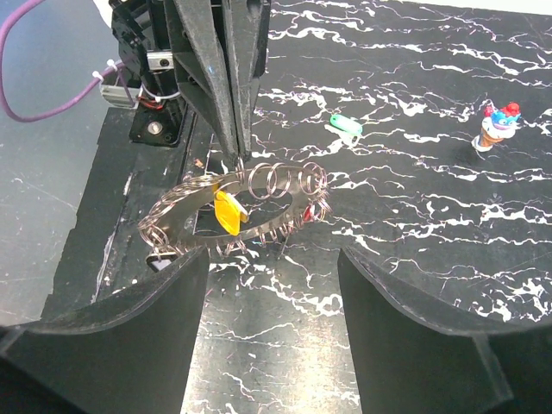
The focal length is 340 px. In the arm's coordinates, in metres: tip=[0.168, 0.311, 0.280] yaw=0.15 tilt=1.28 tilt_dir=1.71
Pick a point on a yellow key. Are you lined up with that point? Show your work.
Yellow key: at (230, 211)
Where the gripper would land, going straight down: (264, 320)
Error right in the picture ≈ -0.025 m
Error up in the picture ≈ 0.041 m
Picture right, in the arm's axes = (cos(yaw), sin(yaw)) = (cos(0.15), sin(0.15)) = (0.989, 0.149)
Picture up, in the arm's axes = (-sin(yaw), cos(yaw)) = (-0.149, 0.989)
Move = error right × picture right + error up × picture up = -0.025 × (0.989, 0.149) + 0.041 × (-0.149, 0.989) = (-0.031, 0.037) m
New position = tip + move = (0.168, 0.311) + (-0.031, 0.037) = (0.137, 0.348) m
Distance to move = √((-0.031)² + 0.037²) = 0.048 m
Lined up (within 0.02 m)? 0.048 ≥ 0.02, so no
